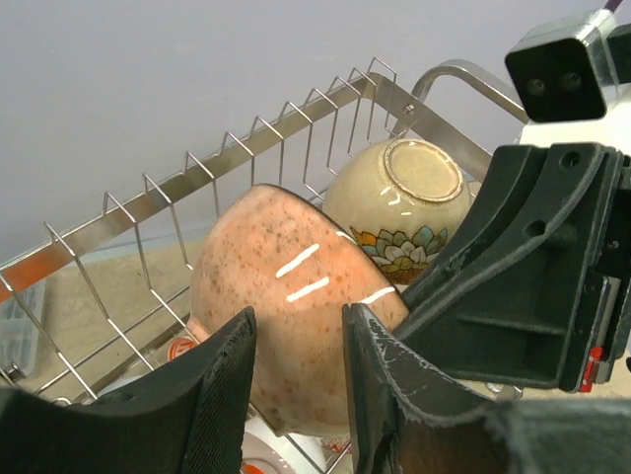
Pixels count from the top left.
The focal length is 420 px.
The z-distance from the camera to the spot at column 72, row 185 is 53.1 centimeters.
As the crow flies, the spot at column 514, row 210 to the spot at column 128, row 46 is 41.6 centimeters.
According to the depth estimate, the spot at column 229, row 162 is 31.5 centimeters from the camera.
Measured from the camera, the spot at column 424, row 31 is 56.7 centimeters away.
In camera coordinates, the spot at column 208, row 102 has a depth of 51.7 centimeters.
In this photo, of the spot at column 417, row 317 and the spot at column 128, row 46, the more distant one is the spot at column 128, row 46.
